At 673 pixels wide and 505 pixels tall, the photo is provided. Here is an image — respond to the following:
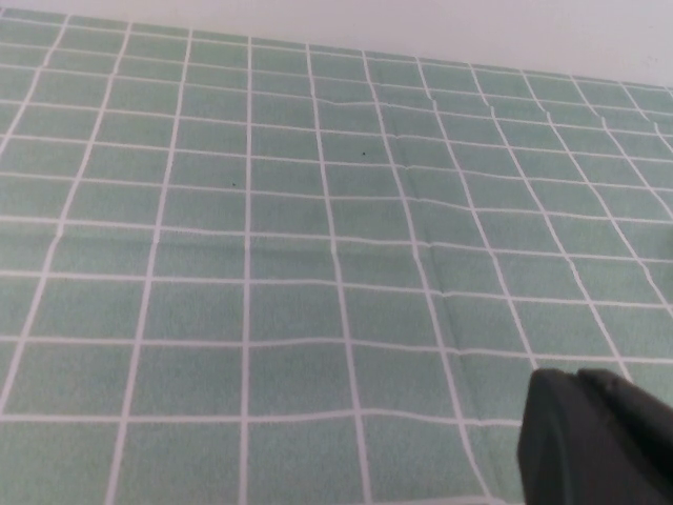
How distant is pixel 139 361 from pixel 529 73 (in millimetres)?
444

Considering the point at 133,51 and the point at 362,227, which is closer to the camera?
the point at 362,227

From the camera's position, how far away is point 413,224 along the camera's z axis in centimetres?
38.8

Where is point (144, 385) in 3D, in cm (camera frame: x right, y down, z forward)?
(-8.4, 5.5, 27.7)

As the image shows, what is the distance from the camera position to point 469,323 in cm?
32.8

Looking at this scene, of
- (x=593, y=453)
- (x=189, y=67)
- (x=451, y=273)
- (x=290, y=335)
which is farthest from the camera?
(x=189, y=67)

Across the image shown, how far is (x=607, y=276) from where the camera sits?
370 millimetres

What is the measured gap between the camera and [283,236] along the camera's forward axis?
365 mm

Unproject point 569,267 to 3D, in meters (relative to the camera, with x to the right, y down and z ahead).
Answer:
(0.133, 0.005, 0.372)

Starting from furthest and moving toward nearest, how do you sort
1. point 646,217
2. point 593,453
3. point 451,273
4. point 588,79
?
point 588,79 → point 646,217 → point 451,273 → point 593,453

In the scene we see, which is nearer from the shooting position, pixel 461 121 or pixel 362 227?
pixel 362 227

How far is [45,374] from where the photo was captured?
276 millimetres

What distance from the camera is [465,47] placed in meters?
0.568

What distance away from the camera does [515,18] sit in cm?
55.2

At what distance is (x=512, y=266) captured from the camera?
0.367 m

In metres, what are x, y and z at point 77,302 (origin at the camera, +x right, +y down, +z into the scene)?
(-0.125, 0.021, 0.307)

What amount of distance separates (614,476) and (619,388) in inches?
1.17

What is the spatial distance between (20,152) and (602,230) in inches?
14.17

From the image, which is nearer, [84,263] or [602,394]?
[602,394]

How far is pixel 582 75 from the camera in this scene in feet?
1.918

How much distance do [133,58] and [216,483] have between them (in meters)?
0.360

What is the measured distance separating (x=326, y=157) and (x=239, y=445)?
22.8 centimetres

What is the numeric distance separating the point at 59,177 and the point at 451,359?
24.7 cm
